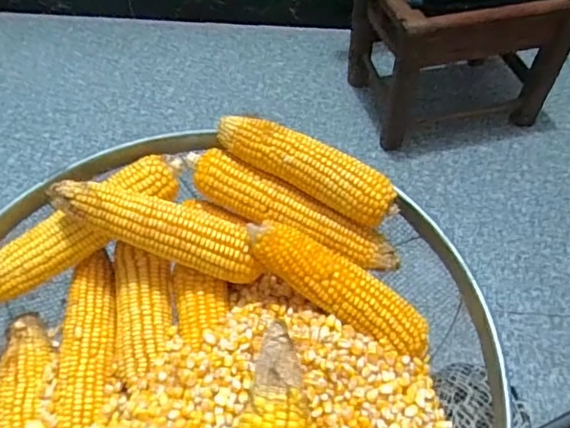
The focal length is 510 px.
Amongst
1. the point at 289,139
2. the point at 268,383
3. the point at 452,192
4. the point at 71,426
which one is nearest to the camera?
the point at 268,383

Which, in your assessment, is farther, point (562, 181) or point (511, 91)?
point (511, 91)

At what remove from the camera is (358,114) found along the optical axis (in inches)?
46.06

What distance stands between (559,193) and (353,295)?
75.6cm

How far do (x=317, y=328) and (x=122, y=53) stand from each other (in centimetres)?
105.1

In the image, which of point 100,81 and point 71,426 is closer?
point 71,426

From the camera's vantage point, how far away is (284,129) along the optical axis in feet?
1.707

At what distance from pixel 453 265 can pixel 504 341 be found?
0.476 m

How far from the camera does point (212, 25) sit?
1357 millimetres

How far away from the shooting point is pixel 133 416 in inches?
17.15

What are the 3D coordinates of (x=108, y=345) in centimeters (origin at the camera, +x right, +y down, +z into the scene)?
(-17.0, 12.7, 49.5)

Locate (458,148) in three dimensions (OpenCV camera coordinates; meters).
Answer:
(0.372, -0.140, 1.106)

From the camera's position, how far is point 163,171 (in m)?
0.534

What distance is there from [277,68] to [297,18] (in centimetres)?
18.6

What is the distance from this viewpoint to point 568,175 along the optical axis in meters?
1.063

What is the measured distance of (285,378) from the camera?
0.991 feet

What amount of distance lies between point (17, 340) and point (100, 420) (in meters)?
0.119

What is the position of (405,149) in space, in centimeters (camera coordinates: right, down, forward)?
(25.8, -13.8, 110.3)

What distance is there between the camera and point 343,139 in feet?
3.681

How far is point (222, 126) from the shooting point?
0.531 m

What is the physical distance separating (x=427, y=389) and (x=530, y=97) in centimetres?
85.4

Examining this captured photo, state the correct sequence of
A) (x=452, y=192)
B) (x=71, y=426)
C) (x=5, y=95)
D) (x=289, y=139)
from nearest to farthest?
(x=71, y=426), (x=289, y=139), (x=452, y=192), (x=5, y=95)

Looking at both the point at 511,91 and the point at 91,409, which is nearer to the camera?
the point at 91,409
